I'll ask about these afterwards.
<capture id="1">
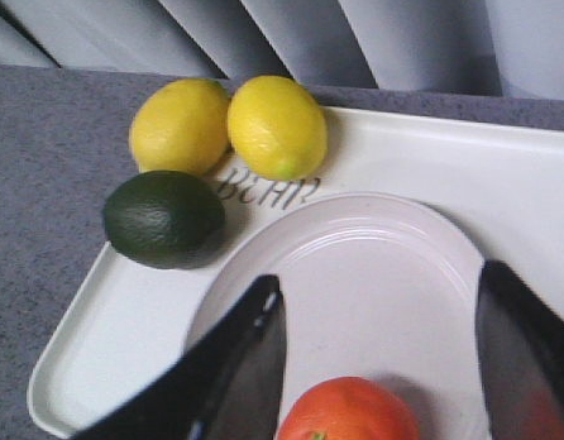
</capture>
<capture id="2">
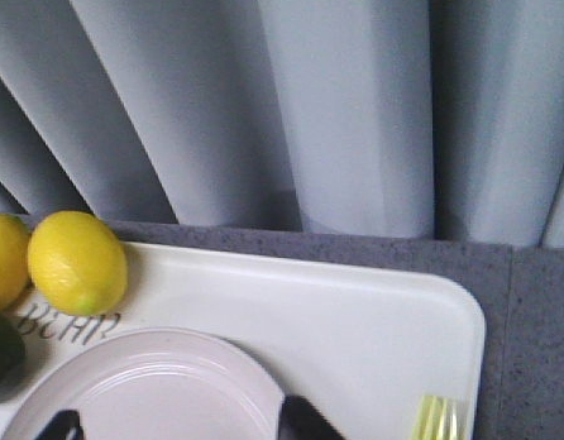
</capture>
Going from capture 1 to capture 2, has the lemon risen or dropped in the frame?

dropped

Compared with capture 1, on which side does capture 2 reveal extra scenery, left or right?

right

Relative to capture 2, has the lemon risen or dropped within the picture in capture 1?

risen

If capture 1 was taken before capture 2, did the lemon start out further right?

yes

